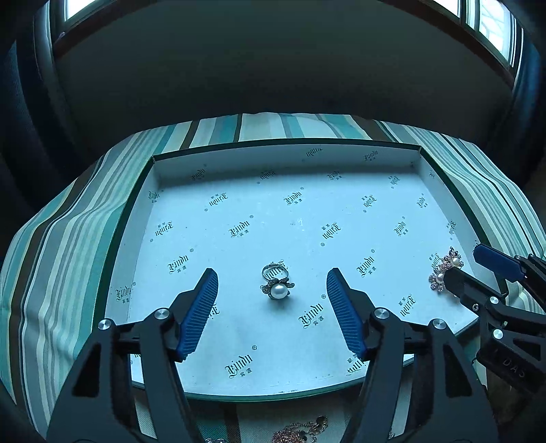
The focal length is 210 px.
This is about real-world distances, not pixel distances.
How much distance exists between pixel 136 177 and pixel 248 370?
0.28 metres

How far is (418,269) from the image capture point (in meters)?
0.15

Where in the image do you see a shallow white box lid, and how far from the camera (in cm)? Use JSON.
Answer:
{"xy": [239, 160], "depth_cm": 21.3}

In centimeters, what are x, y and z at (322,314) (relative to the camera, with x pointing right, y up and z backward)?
(3.5, -6.5, -13.1)

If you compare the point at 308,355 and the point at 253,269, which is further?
the point at 253,269

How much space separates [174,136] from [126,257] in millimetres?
266

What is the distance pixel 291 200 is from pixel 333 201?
4.1cm

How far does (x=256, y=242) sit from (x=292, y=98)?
533mm

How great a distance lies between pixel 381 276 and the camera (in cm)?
14.7

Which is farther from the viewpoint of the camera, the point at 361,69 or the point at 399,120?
the point at 399,120

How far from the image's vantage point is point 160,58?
37.7 centimetres

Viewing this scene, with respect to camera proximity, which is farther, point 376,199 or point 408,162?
point 408,162

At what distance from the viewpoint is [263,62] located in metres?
0.44

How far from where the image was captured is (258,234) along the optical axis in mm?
173

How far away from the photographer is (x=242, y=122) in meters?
0.33

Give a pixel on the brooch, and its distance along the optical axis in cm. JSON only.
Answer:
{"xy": [444, 269], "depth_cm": 13.3}

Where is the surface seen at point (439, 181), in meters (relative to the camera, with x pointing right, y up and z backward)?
(0.200, 0.046, -0.188)

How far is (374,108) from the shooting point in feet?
1.85

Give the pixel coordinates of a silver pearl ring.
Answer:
(277,286)

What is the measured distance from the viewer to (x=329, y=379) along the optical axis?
0.10 m
